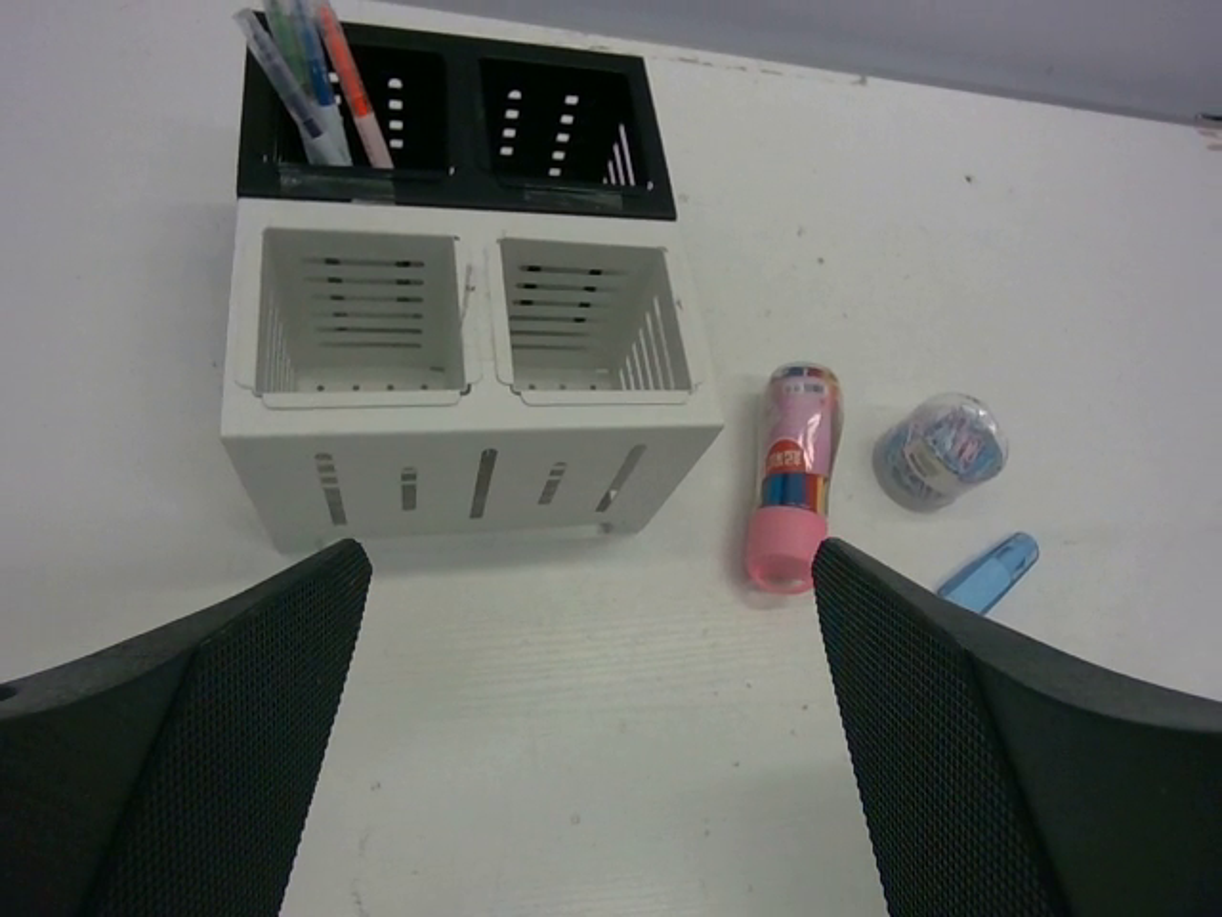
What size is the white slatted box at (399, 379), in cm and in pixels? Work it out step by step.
Real span ≈ 18.3 cm
Edge pixels: (226, 373), (712, 392)
Span in the image = √((712 − 226)² + (392 − 373)²) = 486 px
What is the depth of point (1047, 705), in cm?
7.0
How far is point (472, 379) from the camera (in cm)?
28.2
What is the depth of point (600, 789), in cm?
35.6
